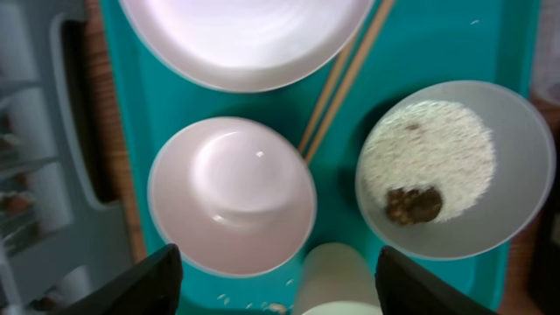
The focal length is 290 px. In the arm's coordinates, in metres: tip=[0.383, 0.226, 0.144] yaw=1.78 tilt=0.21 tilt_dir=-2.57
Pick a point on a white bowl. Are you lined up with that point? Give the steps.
White bowl: pixel (241, 45)
Going straight down, the gripper lands at: (291, 161)
Offset right in the image ~ -0.040 m
Offset up in the image ~ 0.088 m
Image right, in the arm's axes = (cos(yaw), sin(yaw)) = (cos(1.78), sin(1.78)) = (-0.208, 0.978)
Image up, in the arm's axes = (-sin(yaw), cos(yaw)) = (-0.978, -0.208)
Move = offset right * image right + offset up * image up = -0.040 * (-0.208, 0.978) + 0.088 * (-0.978, -0.208) = (-0.078, -0.057) m
Goal = tip + move = (0.383, 0.226) + (-0.078, -0.057) = (0.305, 0.169) m
Length of the move = sqrt((-0.078)**2 + (-0.057)**2) = 0.097 m
Lined up (within 0.02 m)? 0.097 >= 0.02, so no
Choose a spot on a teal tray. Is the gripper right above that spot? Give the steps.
Teal tray: pixel (448, 40)
Going straight down, the gripper lands at: (291, 161)
Offset right in the image ~ 0.112 m
Offset up in the image ~ 0.091 m
Image right, in the arm's axes = (cos(yaw), sin(yaw)) = (cos(1.78), sin(1.78)) = (-0.208, 0.978)
Image up, in the arm's axes = (-sin(yaw), cos(yaw)) = (-0.978, -0.208)
Move = offset right * image right + offset up * image up = 0.112 * (-0.208, 0.978) + 0.091 * (-0.978, -0.208) = (-0.112, 0.091) m
Goal = tip + move = (0.383, 0.226) + (-0.112, 0.091) = (0.271, 0.317) m
Length of the move = sqrt((-0.112)**2 + 0.091**2) = 0.144 m
Lined up (within 0.02 m)? 0.144 >= 0.02, so no
